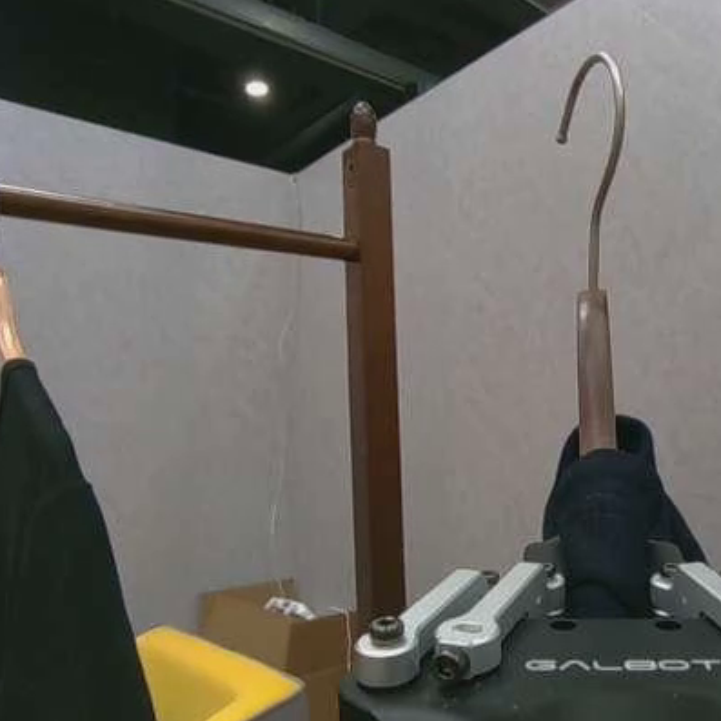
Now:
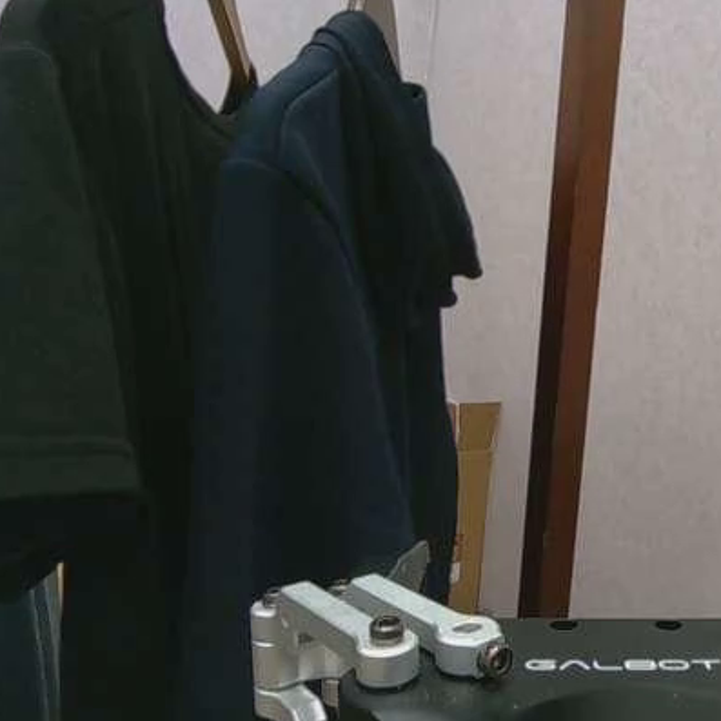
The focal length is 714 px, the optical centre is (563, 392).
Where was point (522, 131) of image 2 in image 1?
hidden
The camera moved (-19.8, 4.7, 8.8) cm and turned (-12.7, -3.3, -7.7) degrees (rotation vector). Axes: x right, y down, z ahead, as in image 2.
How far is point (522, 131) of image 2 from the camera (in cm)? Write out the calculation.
Match in image 1: hidden, so can't triangulate
Depth by eye ~ 178.4 cm
